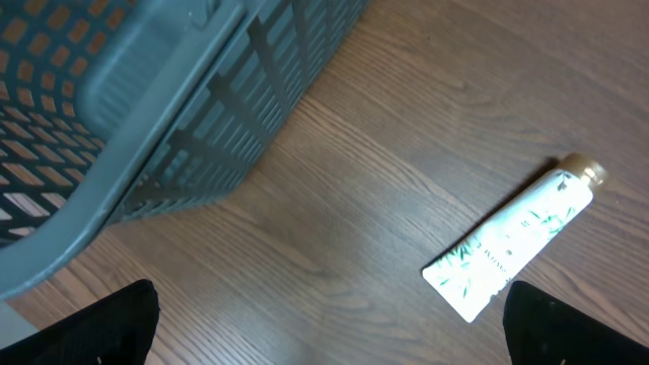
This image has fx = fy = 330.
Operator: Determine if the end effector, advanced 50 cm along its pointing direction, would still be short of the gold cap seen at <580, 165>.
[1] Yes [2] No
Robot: 2
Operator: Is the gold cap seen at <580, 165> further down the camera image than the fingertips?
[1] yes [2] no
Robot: 2
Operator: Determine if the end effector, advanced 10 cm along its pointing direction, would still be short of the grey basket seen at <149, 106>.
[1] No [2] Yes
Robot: 1
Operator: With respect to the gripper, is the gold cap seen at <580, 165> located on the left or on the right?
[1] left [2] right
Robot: 2
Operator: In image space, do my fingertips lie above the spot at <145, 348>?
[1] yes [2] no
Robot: 1
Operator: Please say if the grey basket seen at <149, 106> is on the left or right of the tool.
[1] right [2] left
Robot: 2
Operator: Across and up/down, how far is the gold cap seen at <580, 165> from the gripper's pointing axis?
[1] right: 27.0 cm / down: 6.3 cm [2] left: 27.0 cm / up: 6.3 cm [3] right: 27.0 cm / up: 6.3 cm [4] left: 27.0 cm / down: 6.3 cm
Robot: 1
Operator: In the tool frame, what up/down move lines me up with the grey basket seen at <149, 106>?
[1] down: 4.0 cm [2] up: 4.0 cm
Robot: 2
